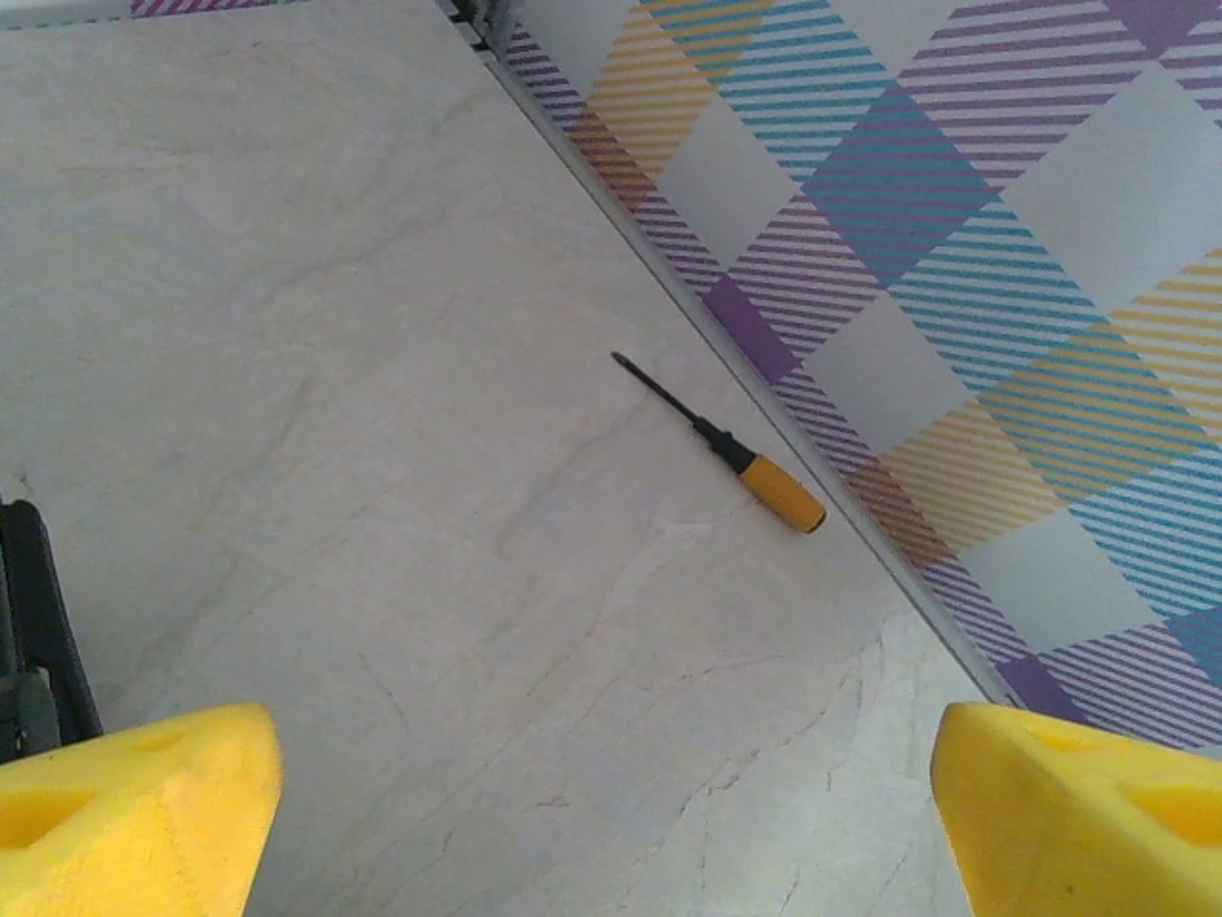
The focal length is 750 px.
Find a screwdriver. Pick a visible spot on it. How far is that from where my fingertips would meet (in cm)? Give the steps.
Where the fingertips would meet: at (606, 744), depth ~ 9.3 cm
Screwdriver: at (760, 476), depth ~ 44.7 cm
Ahead = object depth - fingertip depth = 44.7 - 9.3 = 35.4 cm
Right of the fingertips ~ 9.5 cm
Down from the fingertips ~ -2.6 cm
Straight-line distance = sqrt(ahead**2 + right**2 + down**2) = sqrt(35.4**2 + 9.5**2 + (-2.6)**2) = 36.7 cm
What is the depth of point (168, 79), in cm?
41.4
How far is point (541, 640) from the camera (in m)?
0.364
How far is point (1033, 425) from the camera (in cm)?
45.2
